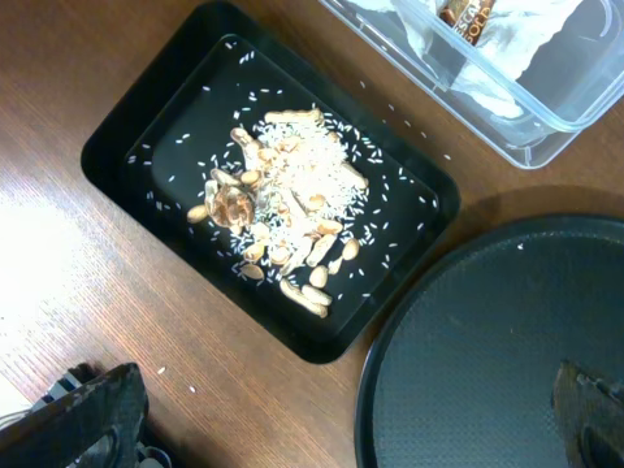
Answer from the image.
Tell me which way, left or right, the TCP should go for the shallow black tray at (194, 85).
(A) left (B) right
A
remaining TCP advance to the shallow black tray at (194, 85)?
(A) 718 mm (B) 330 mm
B
